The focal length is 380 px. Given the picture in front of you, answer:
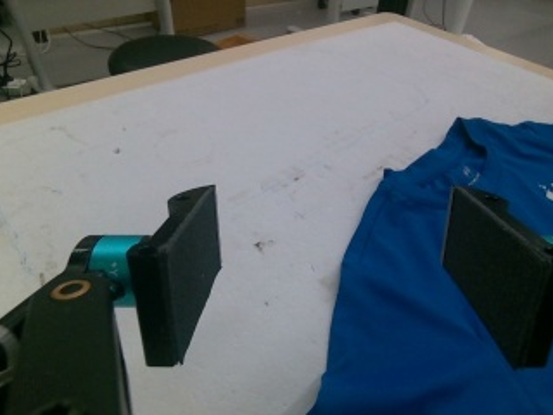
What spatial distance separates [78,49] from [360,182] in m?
2.193

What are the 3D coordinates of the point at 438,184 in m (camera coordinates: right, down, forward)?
(0.133, -0.019, 0.301)

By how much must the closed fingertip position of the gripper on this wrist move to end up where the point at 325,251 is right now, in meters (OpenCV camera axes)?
(0.016, 0.027, 0.139)

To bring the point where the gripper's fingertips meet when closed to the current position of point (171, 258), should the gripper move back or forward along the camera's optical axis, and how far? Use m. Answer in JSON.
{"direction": "back", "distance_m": 0.034}

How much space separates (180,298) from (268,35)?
245.9cm

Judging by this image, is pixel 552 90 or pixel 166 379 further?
pixel 552 90

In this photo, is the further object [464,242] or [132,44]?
[132,44]

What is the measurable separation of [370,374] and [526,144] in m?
0.294

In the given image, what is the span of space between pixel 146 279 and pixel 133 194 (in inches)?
8.76

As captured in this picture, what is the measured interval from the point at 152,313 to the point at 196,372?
0.422 feet

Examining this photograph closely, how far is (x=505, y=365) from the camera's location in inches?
7.46

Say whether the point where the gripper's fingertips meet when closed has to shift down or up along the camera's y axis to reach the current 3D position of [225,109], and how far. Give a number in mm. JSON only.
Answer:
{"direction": "up", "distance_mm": 99}

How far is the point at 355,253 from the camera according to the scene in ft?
0.800

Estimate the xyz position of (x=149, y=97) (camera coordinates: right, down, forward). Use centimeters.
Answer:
(-12.8, -11.1, 38.7)

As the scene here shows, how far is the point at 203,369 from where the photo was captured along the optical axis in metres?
0.191

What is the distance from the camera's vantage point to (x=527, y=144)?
1.148 ft

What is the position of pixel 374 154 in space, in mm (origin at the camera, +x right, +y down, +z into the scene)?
(88, -48, 334)

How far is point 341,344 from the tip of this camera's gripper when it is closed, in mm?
116

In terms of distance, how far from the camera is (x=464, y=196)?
3.81 inches

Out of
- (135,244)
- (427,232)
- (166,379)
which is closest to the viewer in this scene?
(135,244)

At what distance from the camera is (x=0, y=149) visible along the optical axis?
12.39 inches

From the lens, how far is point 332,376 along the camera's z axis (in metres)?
0.187

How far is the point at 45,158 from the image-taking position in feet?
1.012

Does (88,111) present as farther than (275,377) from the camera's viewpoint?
Yes

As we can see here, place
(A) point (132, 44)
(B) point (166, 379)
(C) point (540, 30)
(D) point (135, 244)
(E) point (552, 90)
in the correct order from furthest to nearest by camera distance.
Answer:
(C) point (540, 30)
(A) point (132, 44)
(E) point (552, 90)
(B) point (166, 379)
(D) point (135, 244)

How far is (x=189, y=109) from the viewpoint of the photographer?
0.374m

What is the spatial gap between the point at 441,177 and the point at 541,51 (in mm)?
2896
